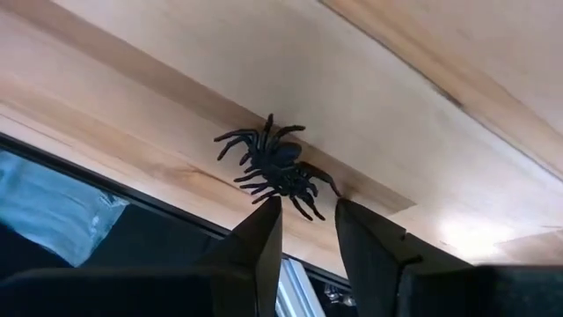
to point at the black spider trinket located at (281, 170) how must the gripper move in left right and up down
Left 1 centimetre, up 2 centimetres
